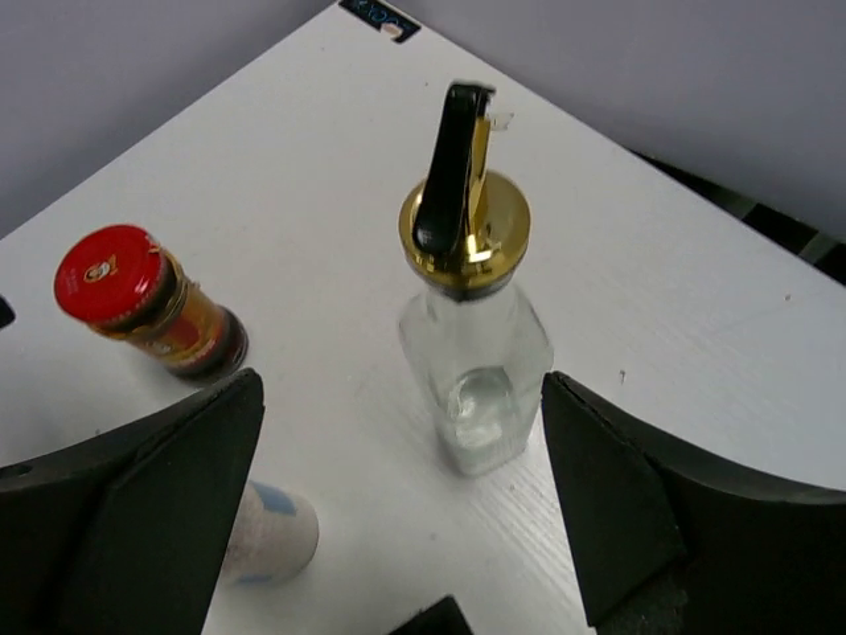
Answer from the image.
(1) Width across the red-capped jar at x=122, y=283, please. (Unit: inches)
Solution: About 2.2 in
